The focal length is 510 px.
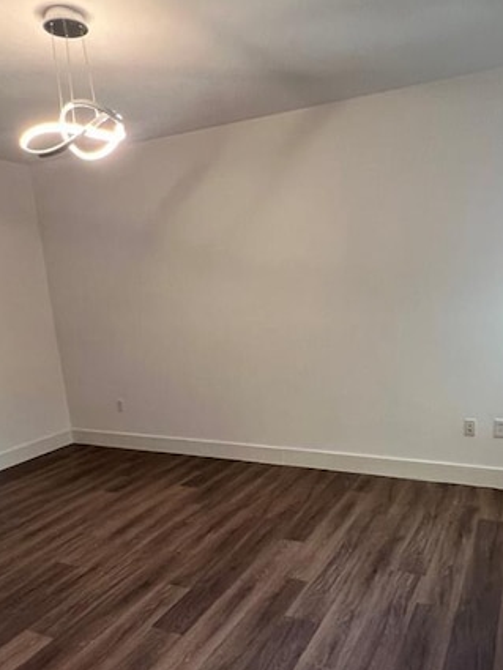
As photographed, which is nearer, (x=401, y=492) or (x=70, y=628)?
(x=70, y=628)

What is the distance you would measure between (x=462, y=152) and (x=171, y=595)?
3007 millimetres

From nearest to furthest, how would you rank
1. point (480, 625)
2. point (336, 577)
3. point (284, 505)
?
point (480, 625) < point (336, 577) < point (284, 505)

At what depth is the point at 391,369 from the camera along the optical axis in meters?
3.57

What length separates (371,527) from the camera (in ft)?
9.35

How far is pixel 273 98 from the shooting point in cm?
348

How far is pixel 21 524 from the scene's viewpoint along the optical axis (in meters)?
3.25

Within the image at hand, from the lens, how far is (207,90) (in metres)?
3.29

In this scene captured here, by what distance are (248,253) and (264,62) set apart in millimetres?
1321

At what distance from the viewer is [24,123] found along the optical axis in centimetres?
371

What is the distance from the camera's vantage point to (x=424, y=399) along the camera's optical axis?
3.48 meters

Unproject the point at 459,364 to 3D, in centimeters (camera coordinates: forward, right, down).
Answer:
(336, 138, 23)

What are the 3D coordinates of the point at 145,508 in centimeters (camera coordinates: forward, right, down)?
(336, -71, 121)

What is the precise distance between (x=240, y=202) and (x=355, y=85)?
1.07 meters

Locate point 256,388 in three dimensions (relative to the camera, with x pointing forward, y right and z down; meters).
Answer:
(4.09, 0.05, 0.47)

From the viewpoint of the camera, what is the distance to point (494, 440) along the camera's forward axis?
3295mm

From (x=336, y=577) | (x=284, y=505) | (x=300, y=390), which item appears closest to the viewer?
(x=336, y=577)

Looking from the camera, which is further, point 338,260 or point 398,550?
point 338,260

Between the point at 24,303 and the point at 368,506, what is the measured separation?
3.44 meters

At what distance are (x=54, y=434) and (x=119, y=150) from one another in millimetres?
2540

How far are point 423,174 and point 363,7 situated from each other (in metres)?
1.21

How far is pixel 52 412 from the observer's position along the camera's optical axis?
16.0 ft
